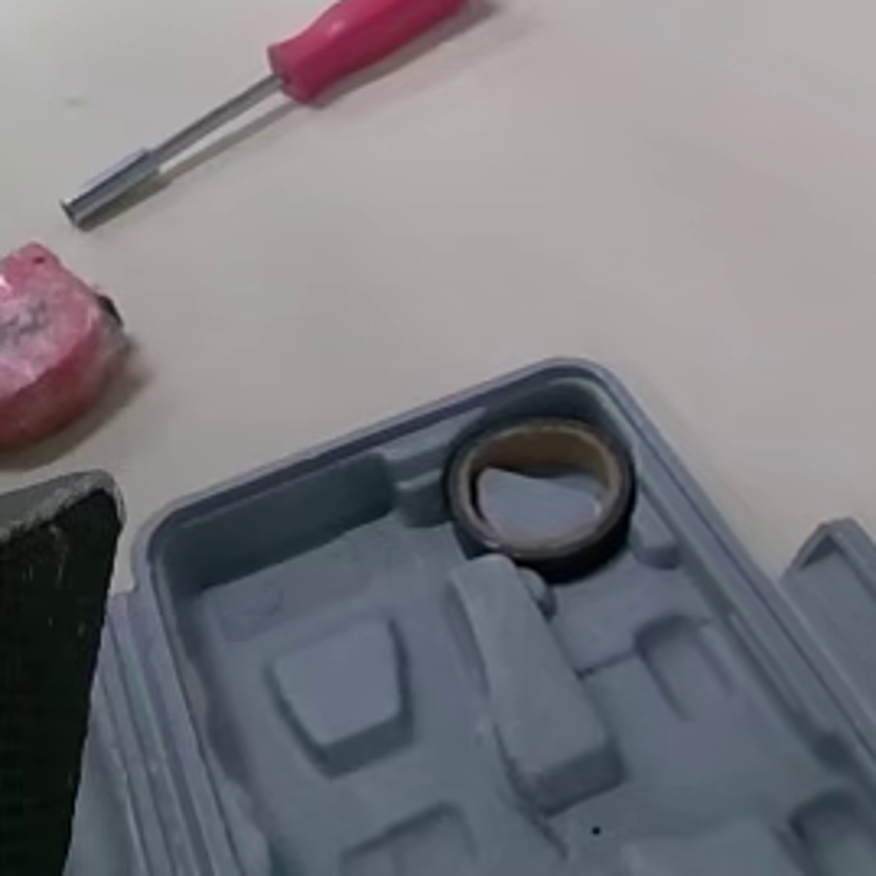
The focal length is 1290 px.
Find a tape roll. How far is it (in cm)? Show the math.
Pixel: (538, 447)
Edges: (457, 458), (628, 523)
Span in pixels = sqrt((628 - 457)^2 + (523 - 458)^2) = 183 px
True span: about 4.2 cm
Depth = focal length * true span / span in pixels = 1290 * 4.2 / 183 = 29.6 cm
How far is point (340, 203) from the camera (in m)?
0.40
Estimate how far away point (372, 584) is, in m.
0.29
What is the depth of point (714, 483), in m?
0.30
